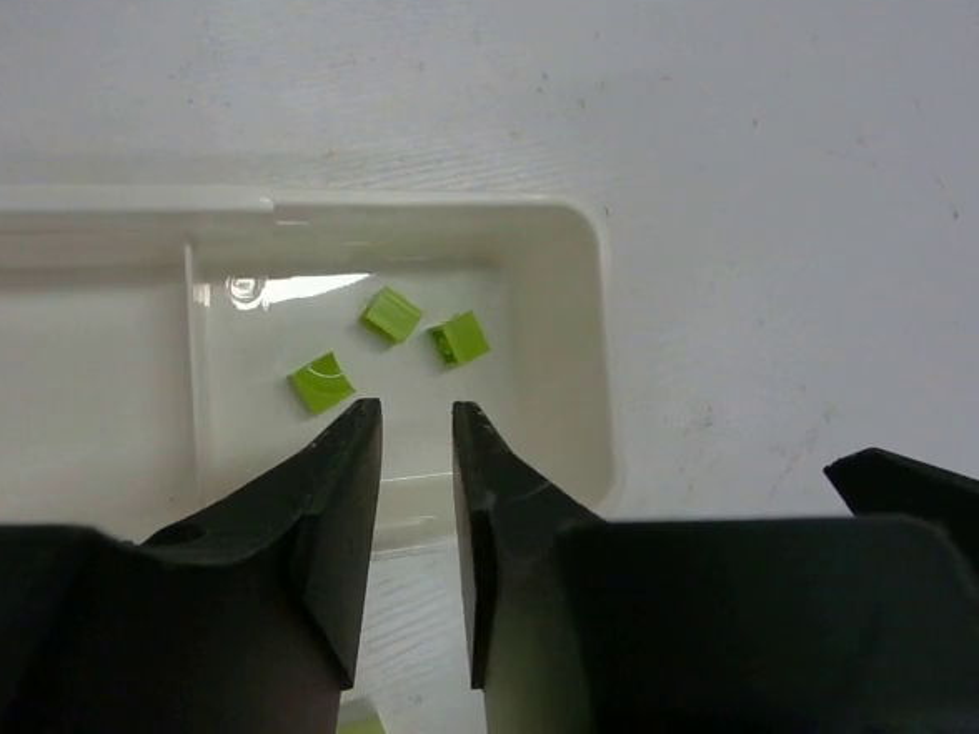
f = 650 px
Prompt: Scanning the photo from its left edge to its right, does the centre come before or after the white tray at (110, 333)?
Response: after

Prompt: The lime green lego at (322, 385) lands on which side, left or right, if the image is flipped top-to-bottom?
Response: left

